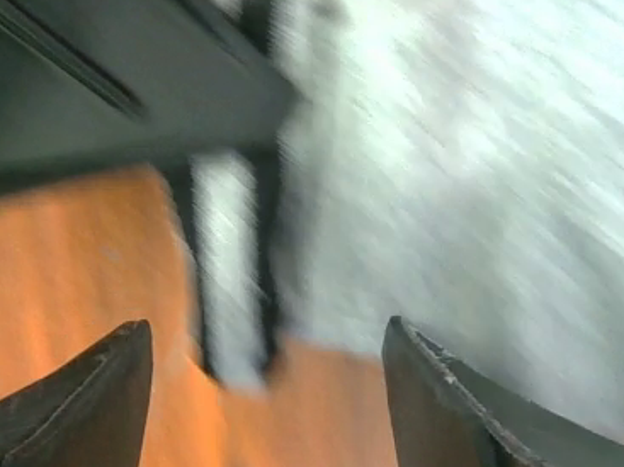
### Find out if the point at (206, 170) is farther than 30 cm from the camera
no

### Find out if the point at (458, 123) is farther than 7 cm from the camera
yes

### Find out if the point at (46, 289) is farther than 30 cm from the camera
no

